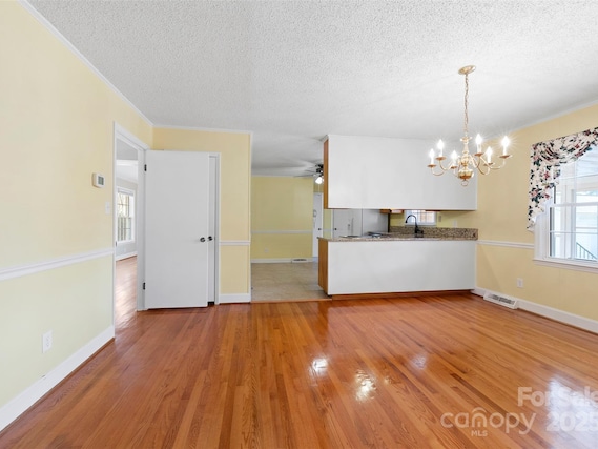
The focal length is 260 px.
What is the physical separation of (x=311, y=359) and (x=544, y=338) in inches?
93.7

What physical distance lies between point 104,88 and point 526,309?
539 centimetres

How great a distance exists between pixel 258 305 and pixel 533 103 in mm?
3941

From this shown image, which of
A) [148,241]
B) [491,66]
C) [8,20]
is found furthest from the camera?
[148,241]

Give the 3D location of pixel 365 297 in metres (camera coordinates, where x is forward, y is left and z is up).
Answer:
(3.98, -1.00, -1.11)

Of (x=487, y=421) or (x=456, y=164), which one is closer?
(x=487, y=421)

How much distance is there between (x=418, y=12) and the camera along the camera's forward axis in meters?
1.57

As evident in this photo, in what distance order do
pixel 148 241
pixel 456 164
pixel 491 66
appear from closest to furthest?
pixel 491 66, pixel 456 164, pixel 148 241

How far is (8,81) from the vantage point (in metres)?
1.36

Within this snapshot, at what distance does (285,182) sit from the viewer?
23.2ft

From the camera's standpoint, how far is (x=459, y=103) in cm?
283

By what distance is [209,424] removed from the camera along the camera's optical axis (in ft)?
4.69

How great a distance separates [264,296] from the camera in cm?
390

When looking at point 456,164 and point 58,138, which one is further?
point 456,164

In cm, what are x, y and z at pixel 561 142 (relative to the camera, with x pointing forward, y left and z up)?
(307, -301, 94)

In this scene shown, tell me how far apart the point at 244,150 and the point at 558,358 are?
390 cm

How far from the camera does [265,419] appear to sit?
1.47m

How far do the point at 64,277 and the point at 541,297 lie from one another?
4958 mm

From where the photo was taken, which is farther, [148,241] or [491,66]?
[148,241]

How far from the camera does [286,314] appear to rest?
10.3 feet

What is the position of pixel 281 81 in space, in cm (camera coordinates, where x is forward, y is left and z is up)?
(234, 17, 130)

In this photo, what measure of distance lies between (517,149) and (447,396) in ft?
11.4

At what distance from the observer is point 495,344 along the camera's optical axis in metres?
2.47
